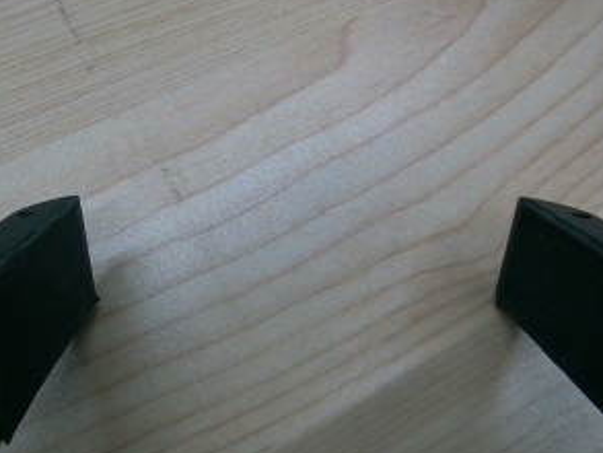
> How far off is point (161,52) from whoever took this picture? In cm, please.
12.0 cm.
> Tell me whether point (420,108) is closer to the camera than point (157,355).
No.
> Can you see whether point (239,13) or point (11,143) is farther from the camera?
Point (239,13).
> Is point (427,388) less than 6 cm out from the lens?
No.
